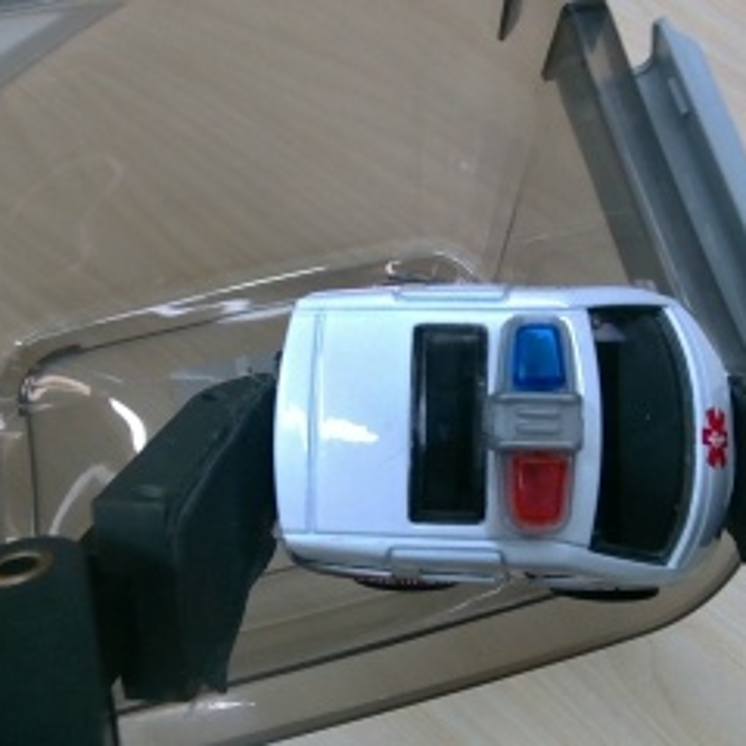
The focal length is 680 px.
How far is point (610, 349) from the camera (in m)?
0.086
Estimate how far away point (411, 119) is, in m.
0.296
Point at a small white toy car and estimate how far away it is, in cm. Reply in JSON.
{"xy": [458, 427], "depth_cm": 8.0}
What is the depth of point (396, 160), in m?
0.289
